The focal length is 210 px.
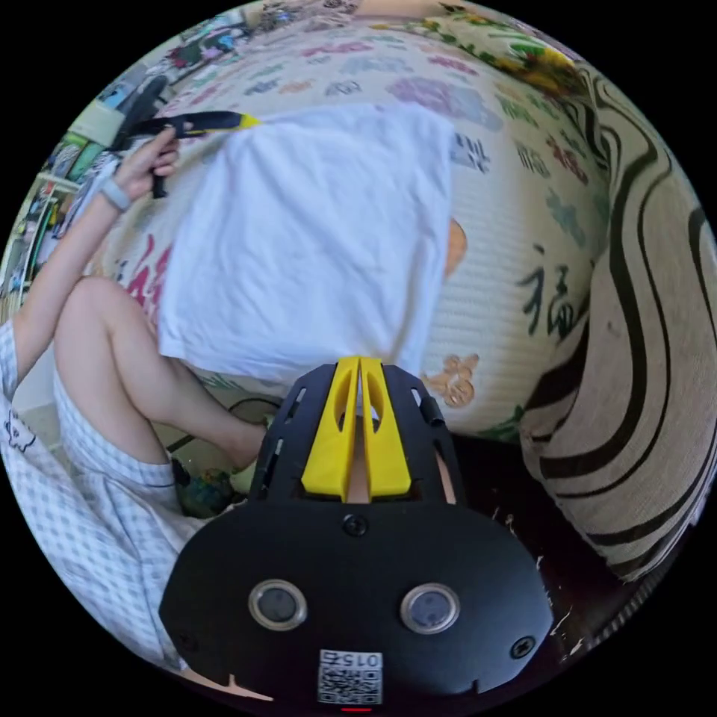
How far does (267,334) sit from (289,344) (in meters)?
0.02

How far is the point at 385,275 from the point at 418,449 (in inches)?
5.48

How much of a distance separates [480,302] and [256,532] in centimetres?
21.2

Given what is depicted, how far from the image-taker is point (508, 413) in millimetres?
190

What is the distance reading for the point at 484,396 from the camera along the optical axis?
18.4 cm

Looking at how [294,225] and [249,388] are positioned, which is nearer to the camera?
[294,225]

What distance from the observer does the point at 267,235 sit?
167 mm

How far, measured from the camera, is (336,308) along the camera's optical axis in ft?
0.56

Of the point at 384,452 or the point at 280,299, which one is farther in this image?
the point at 280,299

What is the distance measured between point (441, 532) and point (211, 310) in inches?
9.68

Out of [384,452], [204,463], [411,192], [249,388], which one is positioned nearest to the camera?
[384,452]

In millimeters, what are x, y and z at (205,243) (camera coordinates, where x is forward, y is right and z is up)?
(175, -175, 136)

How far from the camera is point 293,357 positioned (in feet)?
0.60

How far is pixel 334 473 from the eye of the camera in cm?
6.2

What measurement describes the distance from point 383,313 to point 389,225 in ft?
0.26

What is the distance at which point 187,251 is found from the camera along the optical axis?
0.584ft

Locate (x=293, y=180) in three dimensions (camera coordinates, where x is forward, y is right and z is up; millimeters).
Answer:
(155, -68, 182)

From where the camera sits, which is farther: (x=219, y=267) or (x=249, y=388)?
(x=249, y=388)

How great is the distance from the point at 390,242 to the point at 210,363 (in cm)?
21.8

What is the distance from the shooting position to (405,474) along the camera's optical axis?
0.06 m

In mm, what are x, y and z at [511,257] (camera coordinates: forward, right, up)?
(161, 149, 106)

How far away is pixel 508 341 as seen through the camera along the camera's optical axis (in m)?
0.17

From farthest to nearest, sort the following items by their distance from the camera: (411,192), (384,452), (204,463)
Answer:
(204,463)
(411,192)
(384,452)
